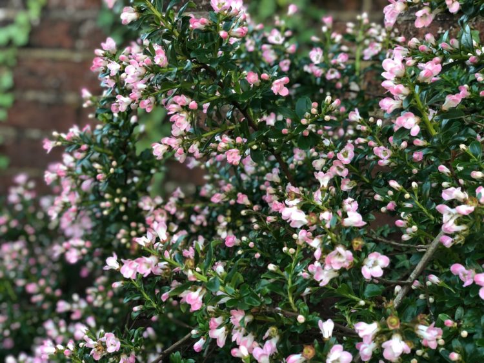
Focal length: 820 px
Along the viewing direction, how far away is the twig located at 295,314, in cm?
39.1 cm
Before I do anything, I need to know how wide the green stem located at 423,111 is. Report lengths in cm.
0.3 cm
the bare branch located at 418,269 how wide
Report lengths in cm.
0.4 cm
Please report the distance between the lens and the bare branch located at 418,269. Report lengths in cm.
41.1 cm
